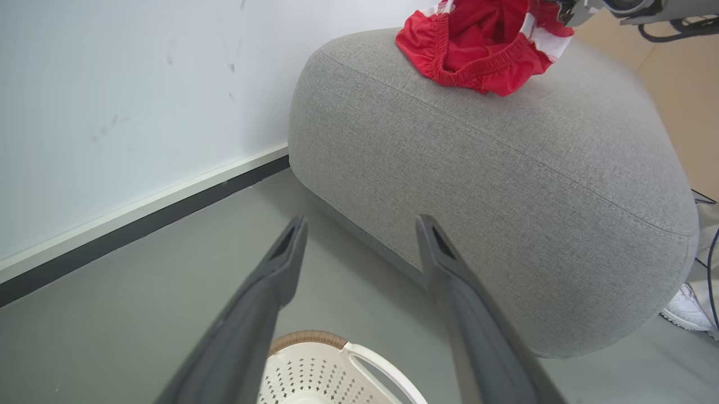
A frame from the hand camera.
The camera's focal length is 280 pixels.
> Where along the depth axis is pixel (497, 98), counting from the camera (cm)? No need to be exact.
31 centimeters
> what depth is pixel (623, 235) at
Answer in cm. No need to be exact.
25 centimeters
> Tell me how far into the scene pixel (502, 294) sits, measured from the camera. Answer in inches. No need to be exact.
13 inches
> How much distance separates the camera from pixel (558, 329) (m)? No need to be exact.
0.31 meters
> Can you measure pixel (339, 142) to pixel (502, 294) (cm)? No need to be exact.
29 centimeters
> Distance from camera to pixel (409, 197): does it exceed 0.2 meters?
Yes
